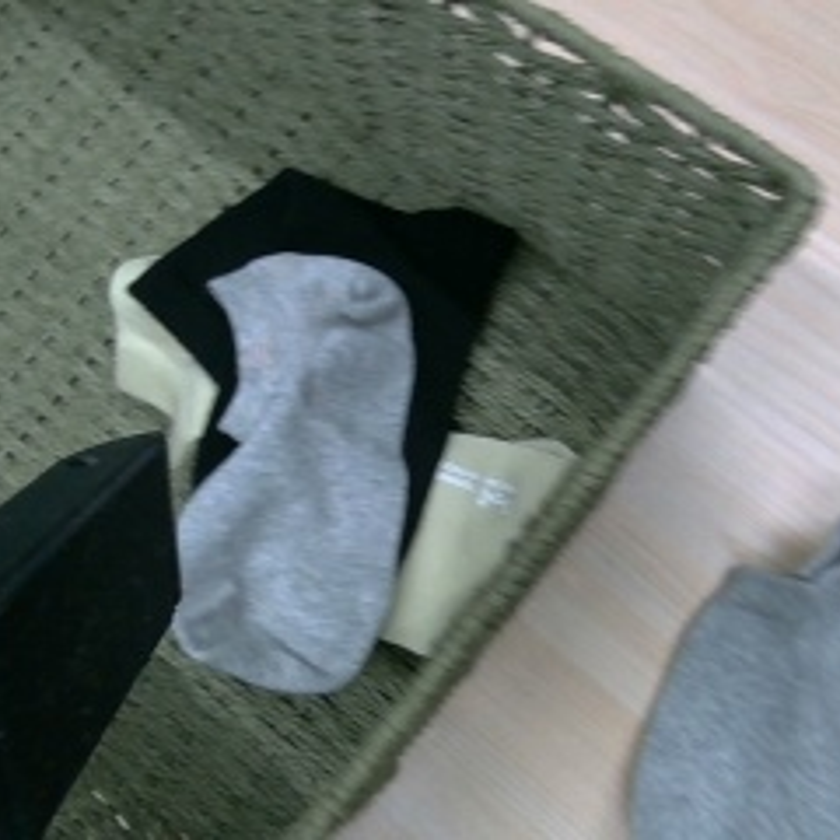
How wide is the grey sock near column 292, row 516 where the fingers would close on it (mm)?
58 millimetres.

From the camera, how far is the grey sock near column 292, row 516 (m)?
0.238 metres.

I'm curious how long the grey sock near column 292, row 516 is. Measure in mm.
141 millimetres.

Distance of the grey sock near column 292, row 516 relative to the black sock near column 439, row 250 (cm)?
11.5 centimetres.

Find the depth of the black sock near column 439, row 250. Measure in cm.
28.6 centimetres.

